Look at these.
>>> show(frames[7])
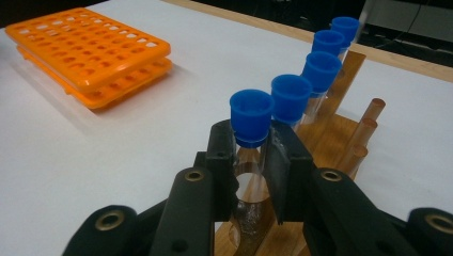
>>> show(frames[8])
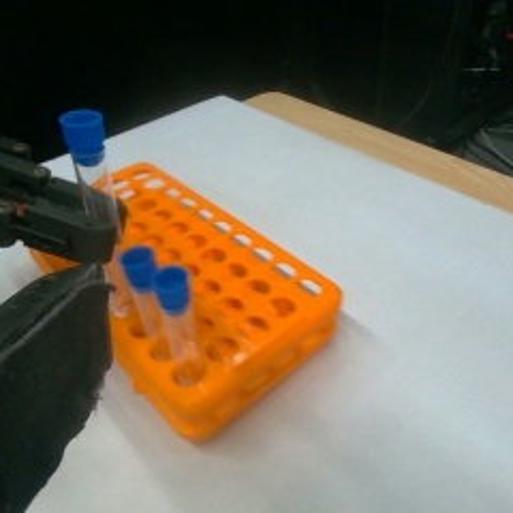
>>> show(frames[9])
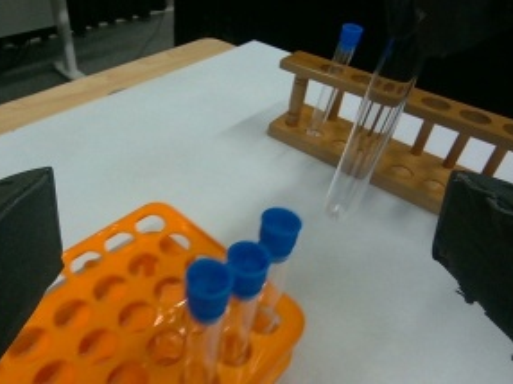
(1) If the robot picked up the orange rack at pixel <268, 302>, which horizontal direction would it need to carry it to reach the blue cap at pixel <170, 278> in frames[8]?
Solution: left
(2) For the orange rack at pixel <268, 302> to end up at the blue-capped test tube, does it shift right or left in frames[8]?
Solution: left
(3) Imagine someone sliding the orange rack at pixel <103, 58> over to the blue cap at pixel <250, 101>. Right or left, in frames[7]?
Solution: right
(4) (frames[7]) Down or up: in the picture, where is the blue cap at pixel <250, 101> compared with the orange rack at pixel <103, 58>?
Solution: down
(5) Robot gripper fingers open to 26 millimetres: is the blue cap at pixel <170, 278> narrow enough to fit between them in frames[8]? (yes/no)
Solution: yes
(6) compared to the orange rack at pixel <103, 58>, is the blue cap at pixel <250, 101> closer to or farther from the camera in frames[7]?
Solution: closer
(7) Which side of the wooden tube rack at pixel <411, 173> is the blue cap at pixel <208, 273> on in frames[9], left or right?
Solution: left
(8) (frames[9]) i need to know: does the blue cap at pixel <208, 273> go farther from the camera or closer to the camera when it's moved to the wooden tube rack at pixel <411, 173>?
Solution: farther
